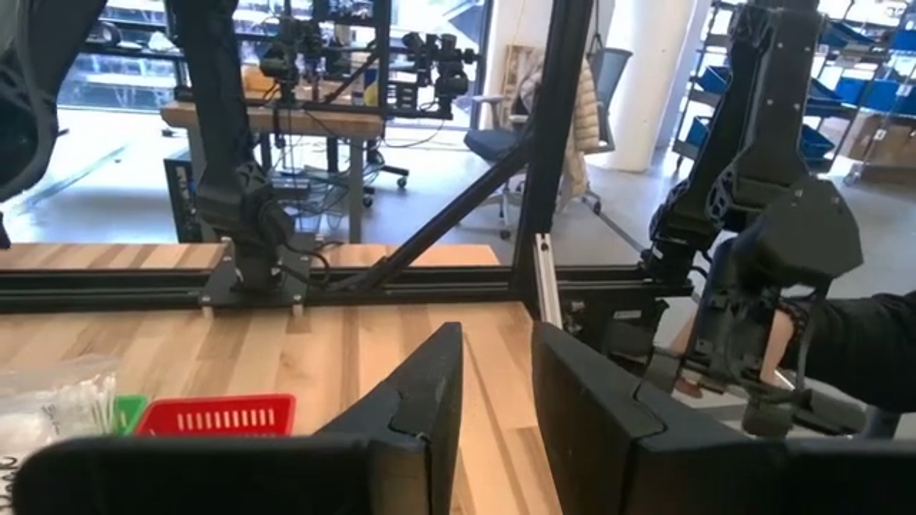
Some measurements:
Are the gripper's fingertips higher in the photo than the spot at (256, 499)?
yes

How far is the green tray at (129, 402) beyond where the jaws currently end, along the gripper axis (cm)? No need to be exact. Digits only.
21

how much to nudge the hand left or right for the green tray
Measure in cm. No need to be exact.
28 left

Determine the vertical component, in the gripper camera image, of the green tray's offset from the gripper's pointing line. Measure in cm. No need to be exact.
18 down

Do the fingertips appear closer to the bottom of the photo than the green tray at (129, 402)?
no

